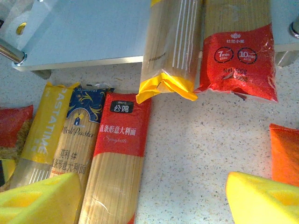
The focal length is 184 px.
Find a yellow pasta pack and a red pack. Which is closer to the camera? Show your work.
Yellow pasta pack: pixel (173, 46), depth ≈ 22.3 cm
Red pack: pixel (119, 154), depth ≈ 27.4 cm
Compare the depths: 22.3 < 27.4
Answer: yellow pasta pack
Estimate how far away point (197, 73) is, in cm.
22.4
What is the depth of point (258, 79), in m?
0.192
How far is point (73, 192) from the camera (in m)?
0.086
